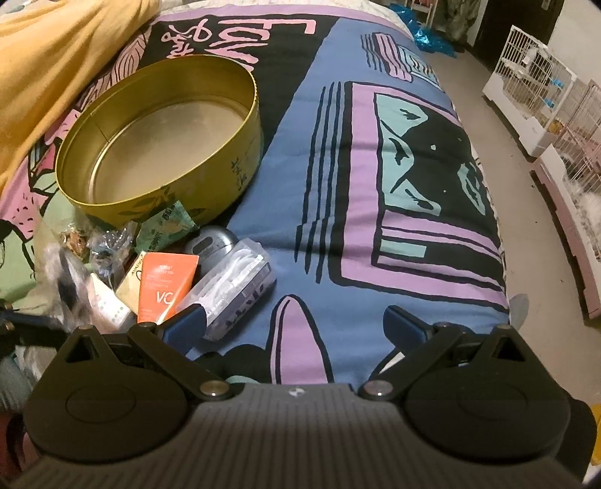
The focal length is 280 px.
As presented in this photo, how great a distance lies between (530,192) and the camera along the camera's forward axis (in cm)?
104.4

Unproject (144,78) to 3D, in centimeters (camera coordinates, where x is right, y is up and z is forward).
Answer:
(-23.7, 24.9, 33.5)

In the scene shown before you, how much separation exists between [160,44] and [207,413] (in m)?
0.750

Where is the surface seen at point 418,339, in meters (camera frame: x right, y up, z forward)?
(0.046, -0.038, 0.094)

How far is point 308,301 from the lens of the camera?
25.2 cm

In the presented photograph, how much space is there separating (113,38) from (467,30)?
3.088 m

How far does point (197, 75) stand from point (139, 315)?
34.9 cm

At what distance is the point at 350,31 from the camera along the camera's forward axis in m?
0.506

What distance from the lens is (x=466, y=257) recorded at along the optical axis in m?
0.275

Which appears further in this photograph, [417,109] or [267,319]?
[417,109]

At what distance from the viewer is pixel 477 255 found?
0.279 metres

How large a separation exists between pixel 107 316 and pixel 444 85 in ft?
6.708

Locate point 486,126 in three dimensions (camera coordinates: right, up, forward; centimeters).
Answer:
(112.7, 66.5, 128.0)

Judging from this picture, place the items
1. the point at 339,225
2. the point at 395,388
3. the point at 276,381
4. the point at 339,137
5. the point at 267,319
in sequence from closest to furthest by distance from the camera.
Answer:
1. the point at 395,388
2. the point at 276,381
3. the point at 267,319
4. the point at 339,225
5. the point at 339,137

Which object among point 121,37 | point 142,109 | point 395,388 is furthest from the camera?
point 121,37

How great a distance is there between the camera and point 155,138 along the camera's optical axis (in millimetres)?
358

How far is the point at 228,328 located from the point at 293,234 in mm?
110

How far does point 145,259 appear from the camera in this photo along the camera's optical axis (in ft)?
0.755

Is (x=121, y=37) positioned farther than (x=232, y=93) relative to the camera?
Yes

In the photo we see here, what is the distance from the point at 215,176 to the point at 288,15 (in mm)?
598

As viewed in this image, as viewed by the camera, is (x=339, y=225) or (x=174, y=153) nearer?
(x=339, y=225)

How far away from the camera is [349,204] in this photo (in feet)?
0.960

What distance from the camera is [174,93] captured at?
37.9 centimetres
